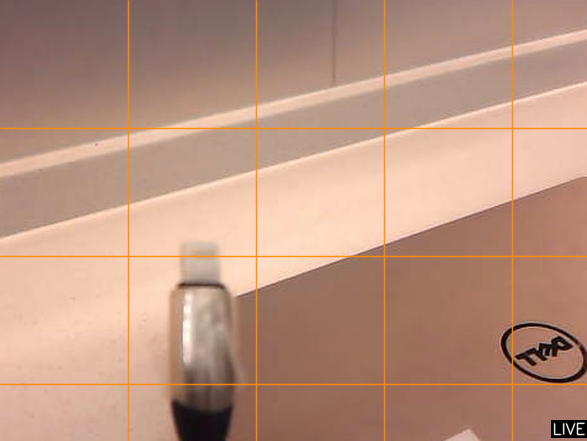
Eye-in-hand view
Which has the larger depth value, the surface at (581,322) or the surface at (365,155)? surface at (365,155)
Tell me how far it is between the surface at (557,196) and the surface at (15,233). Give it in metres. 0.395
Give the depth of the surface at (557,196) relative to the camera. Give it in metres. 0.417
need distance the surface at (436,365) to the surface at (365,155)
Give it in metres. 0.265
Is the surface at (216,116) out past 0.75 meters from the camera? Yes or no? No.
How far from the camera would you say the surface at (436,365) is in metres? 0.288
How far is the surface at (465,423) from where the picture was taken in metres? 0.260
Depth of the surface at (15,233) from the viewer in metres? 0.426
